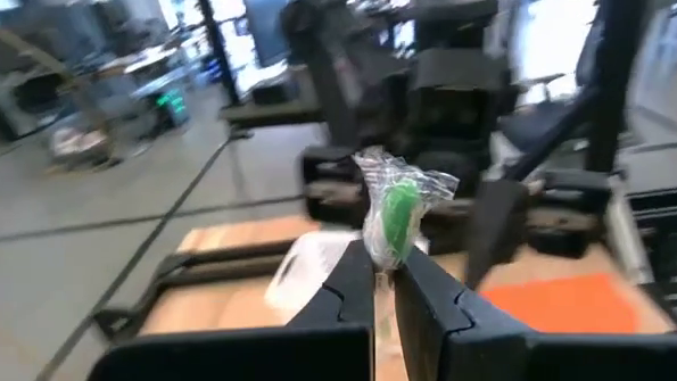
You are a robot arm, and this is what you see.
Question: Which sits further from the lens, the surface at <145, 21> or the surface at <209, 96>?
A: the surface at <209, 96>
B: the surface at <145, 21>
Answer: A

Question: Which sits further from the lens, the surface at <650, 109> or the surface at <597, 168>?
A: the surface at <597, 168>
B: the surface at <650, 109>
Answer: B

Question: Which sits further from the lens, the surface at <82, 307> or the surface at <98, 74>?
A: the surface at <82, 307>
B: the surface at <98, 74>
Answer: B

